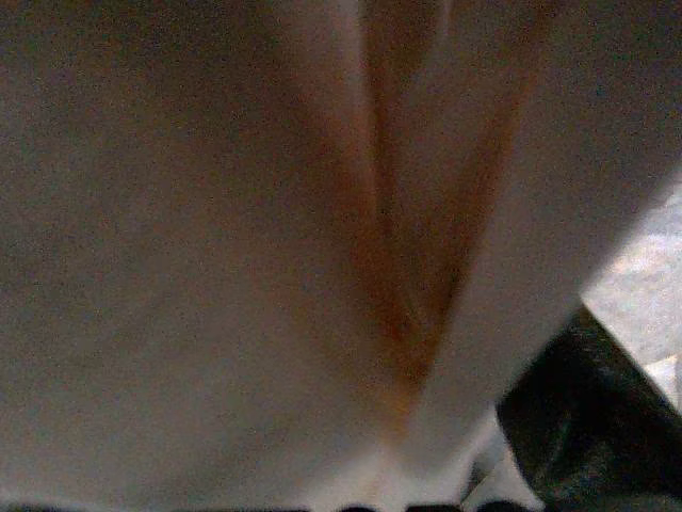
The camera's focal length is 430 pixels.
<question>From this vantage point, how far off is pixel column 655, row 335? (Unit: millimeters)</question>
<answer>Approximately 660 mm.</answer>
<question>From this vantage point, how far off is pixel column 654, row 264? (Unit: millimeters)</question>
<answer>Approximately 703 mm.</answer>
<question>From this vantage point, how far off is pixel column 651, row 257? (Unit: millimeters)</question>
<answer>Approximately 708 mm.</answer>
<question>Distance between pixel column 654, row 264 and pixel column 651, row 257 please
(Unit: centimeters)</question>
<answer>They're about 1 cm apart.</answer>
